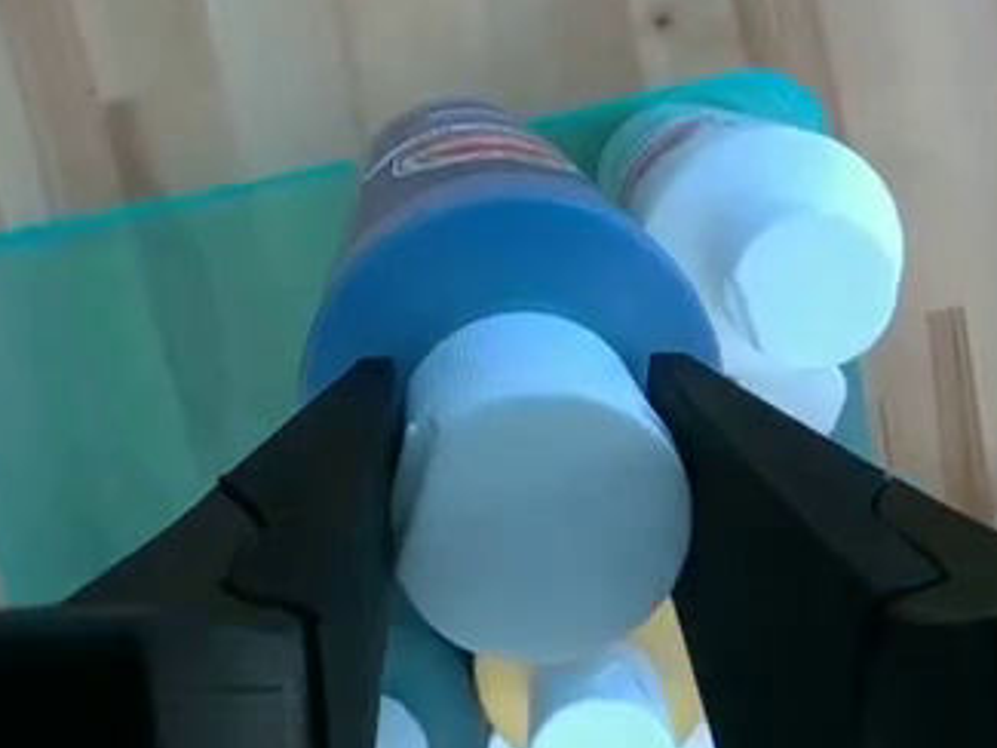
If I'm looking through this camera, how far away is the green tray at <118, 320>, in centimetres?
34 centimetres
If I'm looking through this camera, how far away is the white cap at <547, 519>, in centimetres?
9 centimetres
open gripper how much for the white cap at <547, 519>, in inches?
1 inch
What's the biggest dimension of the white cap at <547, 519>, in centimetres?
3 centimetres
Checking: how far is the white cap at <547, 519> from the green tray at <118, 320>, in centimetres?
28 centimetres
